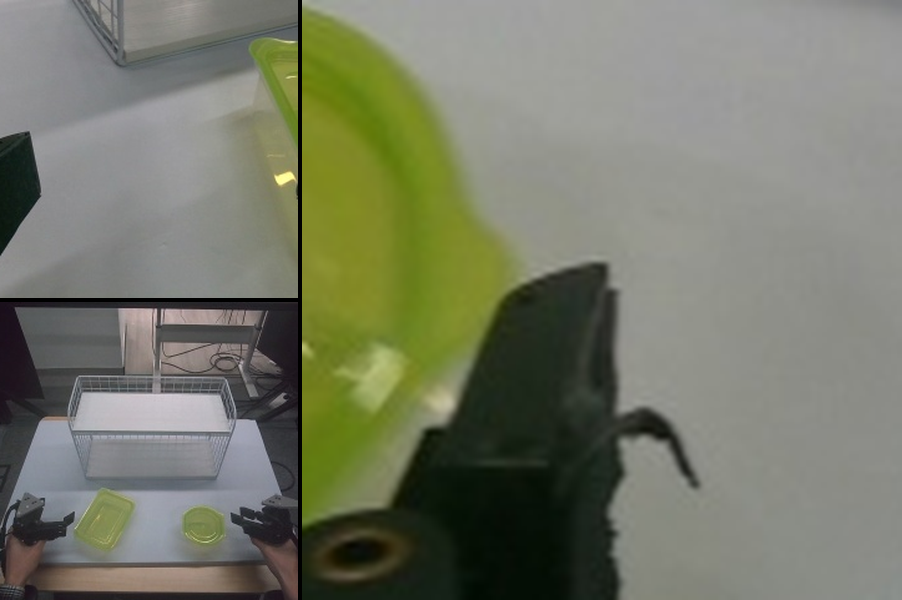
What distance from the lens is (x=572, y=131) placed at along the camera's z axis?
0.736ft

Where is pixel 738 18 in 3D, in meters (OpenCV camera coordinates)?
(0.028, -0.056, 0.230)

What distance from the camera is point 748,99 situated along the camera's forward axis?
0.712 ft

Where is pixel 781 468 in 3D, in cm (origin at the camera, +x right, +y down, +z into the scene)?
(2.7, 2.5, 17.4)

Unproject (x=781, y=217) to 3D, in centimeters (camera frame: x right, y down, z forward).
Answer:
(3.2, -1.4, 20.0)

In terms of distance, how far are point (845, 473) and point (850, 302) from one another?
0.100 feet

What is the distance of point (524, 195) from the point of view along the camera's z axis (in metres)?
0.218

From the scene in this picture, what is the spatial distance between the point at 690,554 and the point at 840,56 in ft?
0.331

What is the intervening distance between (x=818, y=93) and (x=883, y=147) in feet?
0.059

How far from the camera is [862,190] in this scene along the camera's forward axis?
0.653 feet

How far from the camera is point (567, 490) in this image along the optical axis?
0.256 ft

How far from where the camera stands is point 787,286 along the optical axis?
7.56 inches

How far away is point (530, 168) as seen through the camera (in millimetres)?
222

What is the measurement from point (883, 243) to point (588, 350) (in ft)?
0.364

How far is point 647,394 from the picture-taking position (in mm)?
188

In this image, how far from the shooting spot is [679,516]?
0.574 ft
